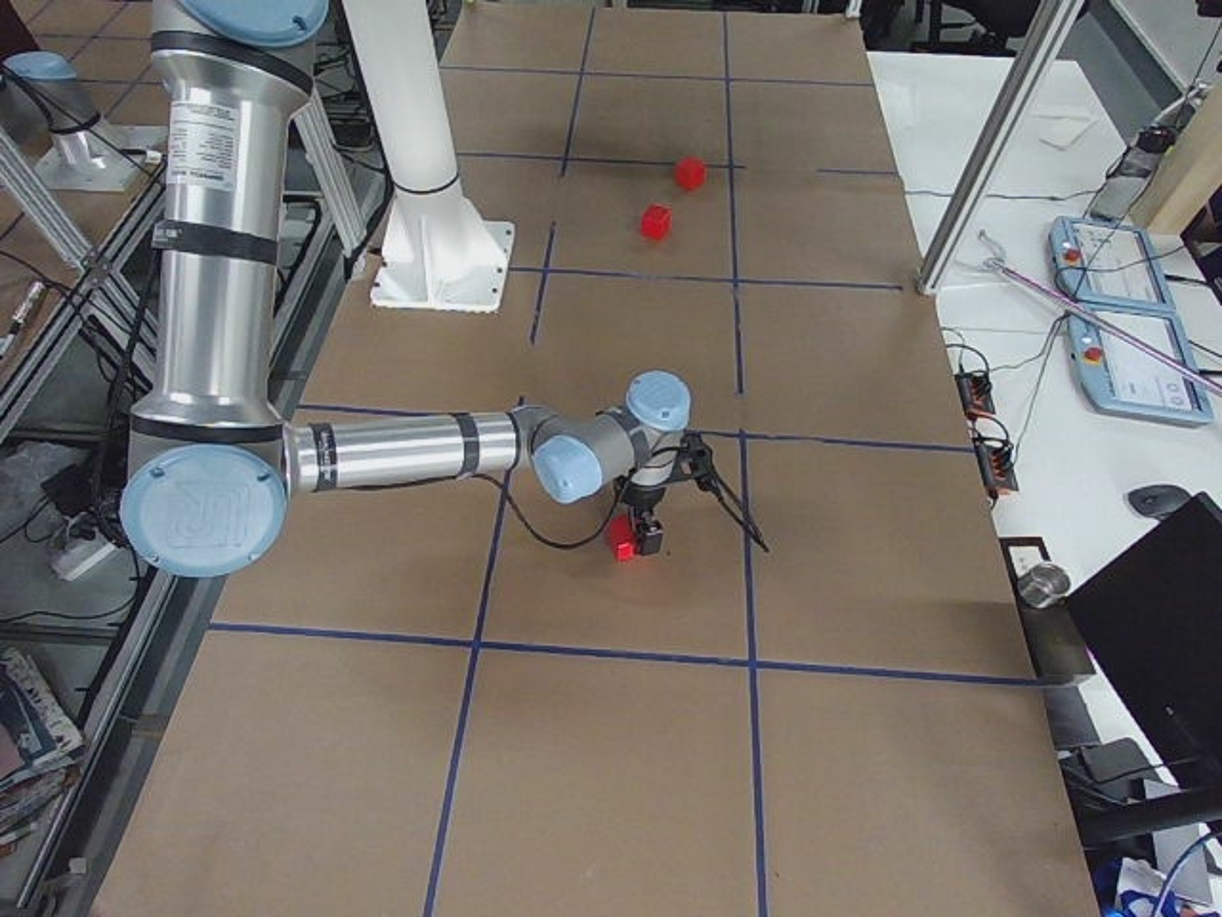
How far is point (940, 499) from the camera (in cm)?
116.1
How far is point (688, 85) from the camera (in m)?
1.92
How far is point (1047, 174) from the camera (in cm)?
186.1
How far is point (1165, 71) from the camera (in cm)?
345.6
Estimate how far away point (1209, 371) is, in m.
1.44
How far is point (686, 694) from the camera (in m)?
0.98
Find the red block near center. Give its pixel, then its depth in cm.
(655, 220), 151.8 cm
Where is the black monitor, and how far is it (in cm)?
(1152, 621), 85.9 cm
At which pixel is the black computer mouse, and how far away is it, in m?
(1156, 501), 1.257 m
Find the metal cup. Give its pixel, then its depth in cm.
(1041, 585), 108.5 cm
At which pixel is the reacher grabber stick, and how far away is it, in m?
(997, 262), 1.641 m
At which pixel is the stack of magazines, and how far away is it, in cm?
(41, 747), 152.3 cm
